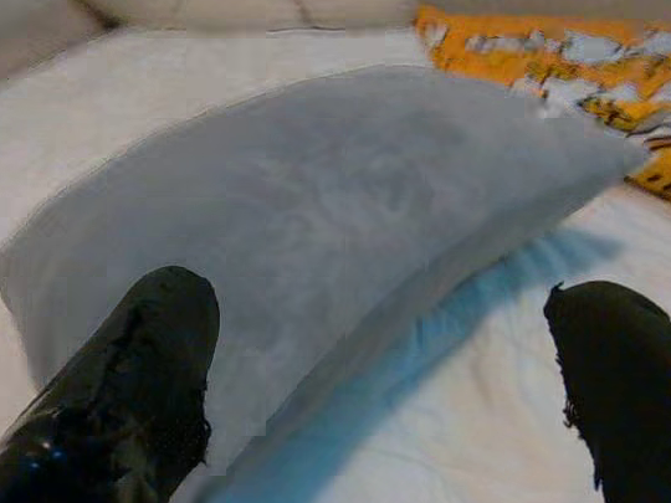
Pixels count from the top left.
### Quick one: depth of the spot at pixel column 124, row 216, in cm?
I'd say 25 cm.

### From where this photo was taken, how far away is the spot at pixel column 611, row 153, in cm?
Maybe 35 cm.

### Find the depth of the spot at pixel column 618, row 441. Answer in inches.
Its depth is about 3 in.

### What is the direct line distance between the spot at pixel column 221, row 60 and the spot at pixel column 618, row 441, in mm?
roughly 902 mm

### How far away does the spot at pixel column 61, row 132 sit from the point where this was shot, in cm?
Estimated at 64 cm.

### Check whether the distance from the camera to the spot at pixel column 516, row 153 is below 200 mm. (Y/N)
N

